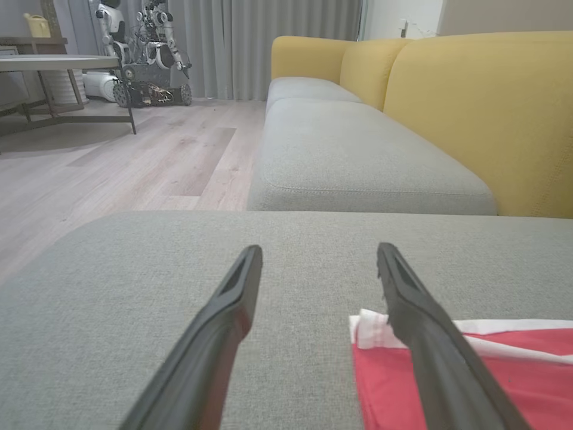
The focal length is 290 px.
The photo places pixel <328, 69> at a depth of 2.62 metres.
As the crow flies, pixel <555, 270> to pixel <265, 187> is 0.49 metres.
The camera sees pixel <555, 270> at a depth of 0.29 metres.
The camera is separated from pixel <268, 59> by 3.39 metres.
